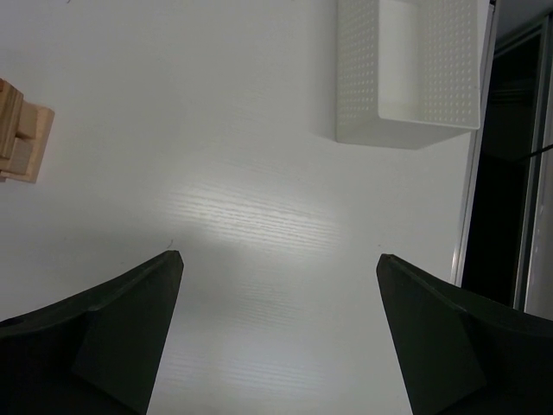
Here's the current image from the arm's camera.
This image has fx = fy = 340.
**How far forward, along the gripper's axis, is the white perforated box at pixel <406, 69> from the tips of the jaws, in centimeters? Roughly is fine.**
Approximately 35 cm.

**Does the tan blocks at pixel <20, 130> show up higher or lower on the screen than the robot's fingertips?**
In the photo, the tan blocks at pixel <20, 130> appears higher than the robot's fingertips.

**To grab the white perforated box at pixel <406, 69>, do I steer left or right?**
Easy: right.

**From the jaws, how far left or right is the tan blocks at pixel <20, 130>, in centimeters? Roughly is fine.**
23 cm to the left or so.

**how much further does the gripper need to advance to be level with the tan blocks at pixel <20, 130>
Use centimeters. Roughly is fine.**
The tan blocks at pixel <20, 130>: 17 cm.

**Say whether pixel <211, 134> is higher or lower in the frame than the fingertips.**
In the frame, pixel <211, 134> appears higher than the fingertips.

